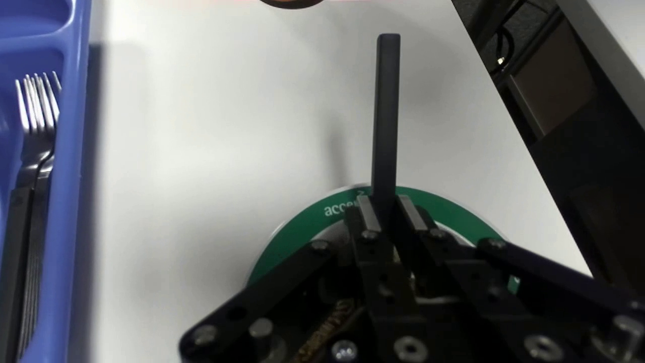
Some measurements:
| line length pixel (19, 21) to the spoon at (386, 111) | 327 millimeters |
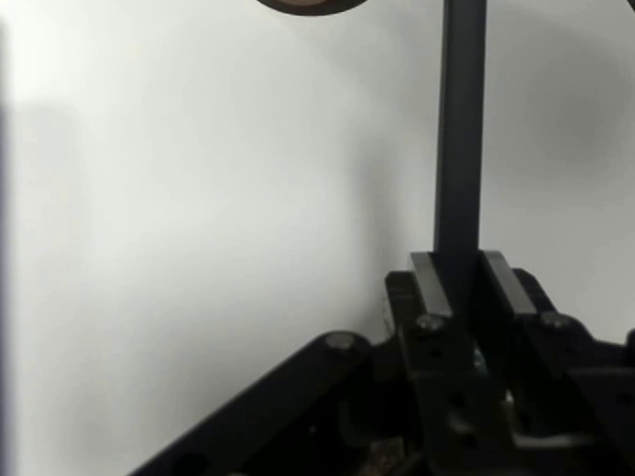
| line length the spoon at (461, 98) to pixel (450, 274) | 47 millimeters |
